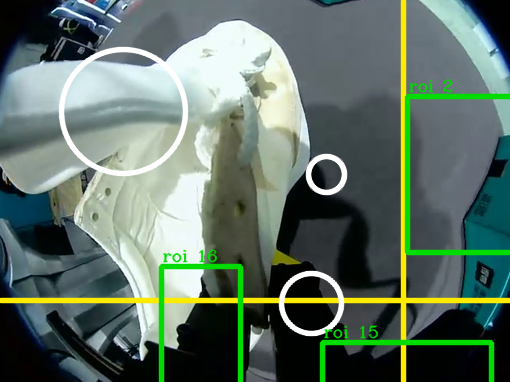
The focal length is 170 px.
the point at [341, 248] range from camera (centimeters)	17.3
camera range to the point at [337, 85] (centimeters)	15.3
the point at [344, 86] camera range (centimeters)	15.1
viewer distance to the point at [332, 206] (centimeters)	17.2
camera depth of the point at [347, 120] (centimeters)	15.7
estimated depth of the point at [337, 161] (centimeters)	16.5
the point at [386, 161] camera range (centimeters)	15.0
